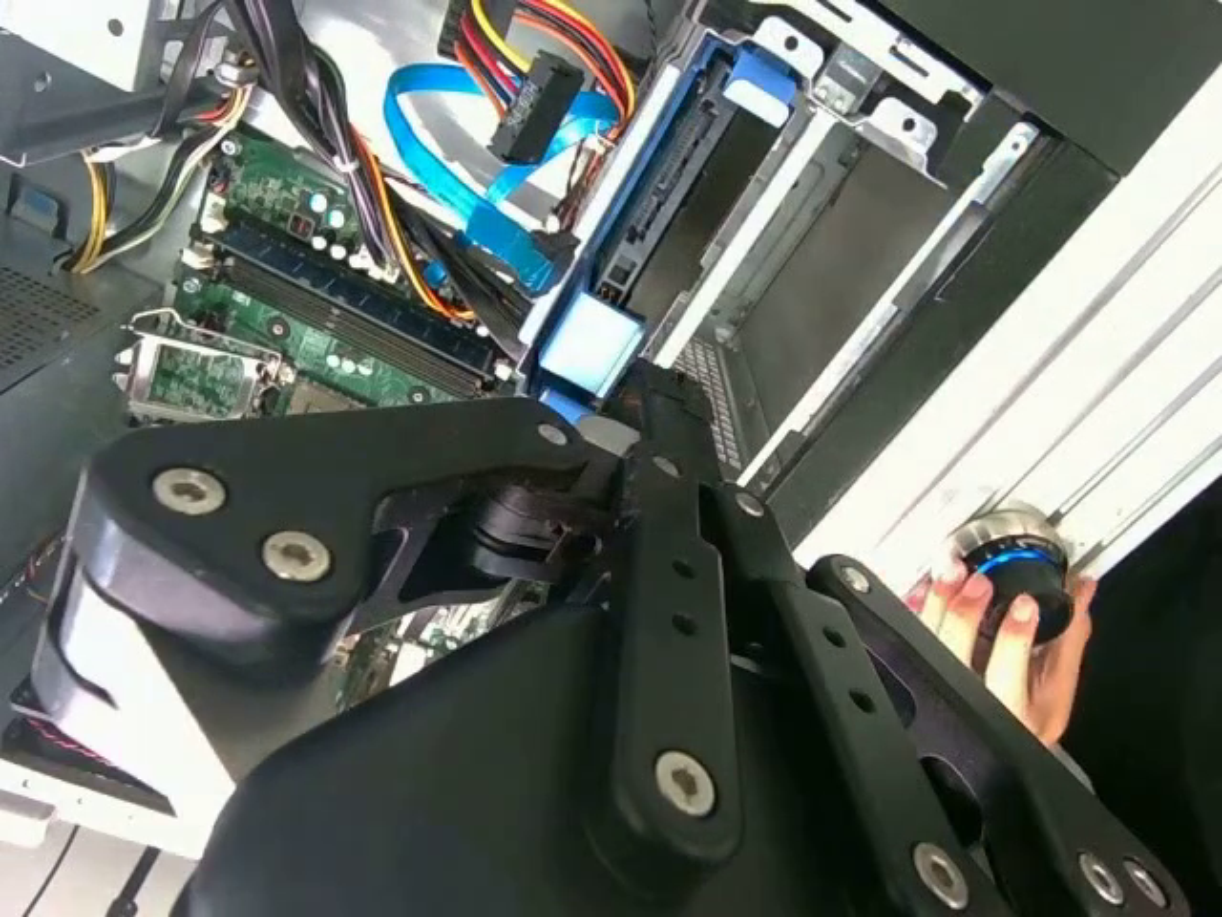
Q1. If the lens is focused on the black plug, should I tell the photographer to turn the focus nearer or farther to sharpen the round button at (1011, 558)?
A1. farther

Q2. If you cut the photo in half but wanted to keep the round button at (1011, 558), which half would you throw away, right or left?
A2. left

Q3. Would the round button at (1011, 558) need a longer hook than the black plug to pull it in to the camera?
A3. yes

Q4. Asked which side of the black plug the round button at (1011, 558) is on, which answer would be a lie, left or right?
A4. left

